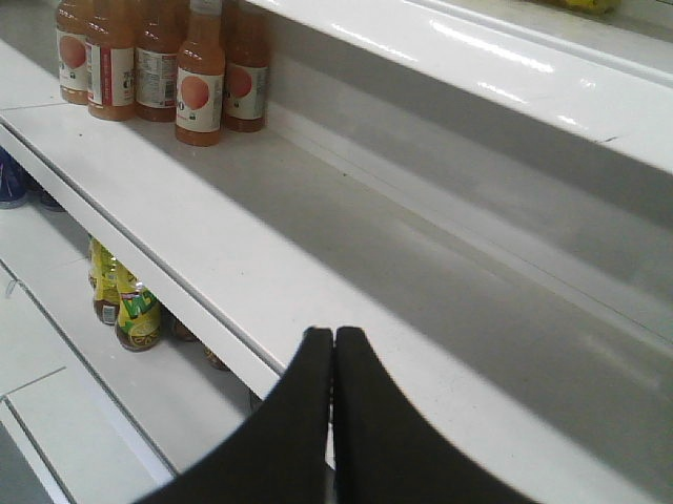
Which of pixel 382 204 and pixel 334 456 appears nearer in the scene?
pixel 334 456

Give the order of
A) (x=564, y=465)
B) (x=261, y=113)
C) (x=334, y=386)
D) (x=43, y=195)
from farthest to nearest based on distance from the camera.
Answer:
(x=43, y=195) > (x=261, y=113) > (x=564, y=465) > (x=334, y=386)

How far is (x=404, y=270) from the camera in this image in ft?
1.998

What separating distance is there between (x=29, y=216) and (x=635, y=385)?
3.371ft

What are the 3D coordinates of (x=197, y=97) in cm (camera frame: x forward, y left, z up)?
(70.1, 19.0, 18.5)

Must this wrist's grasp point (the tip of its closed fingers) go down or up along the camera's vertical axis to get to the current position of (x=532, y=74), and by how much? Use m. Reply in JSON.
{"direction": "up", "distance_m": 0.099}

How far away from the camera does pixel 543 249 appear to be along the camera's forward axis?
612mm

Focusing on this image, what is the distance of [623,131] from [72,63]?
29.66 inches

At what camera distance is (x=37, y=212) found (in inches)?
40.02

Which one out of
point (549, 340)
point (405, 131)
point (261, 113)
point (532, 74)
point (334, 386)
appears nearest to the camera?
point (334, 386)

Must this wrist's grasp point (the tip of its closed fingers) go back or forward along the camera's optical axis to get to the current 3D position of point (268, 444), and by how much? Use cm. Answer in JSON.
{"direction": "back", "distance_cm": 4.9}

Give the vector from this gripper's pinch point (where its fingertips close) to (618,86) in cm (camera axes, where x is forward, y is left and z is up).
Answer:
(8.7, -11.1, 8.9)

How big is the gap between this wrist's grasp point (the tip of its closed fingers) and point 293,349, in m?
0.344

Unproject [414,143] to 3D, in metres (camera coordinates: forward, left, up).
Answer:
(0.688, -0.101, 0.120)

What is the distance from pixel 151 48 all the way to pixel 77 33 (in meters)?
0.098

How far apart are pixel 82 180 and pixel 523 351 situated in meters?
0.530

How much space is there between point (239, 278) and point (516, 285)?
33.7cm

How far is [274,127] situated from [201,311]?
45.1 centimetres

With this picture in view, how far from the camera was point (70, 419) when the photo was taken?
2.570ft

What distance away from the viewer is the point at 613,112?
0.209m

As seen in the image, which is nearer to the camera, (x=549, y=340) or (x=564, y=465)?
(x=564, y=465)

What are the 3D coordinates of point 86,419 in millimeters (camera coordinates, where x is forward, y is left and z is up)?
(788, 380, -281)

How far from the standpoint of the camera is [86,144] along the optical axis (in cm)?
68.4

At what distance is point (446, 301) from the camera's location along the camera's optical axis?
57.4 cm

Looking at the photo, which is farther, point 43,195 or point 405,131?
point 43,195

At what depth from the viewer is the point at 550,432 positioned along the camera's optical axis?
1.463ft

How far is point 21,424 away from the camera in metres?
0.774
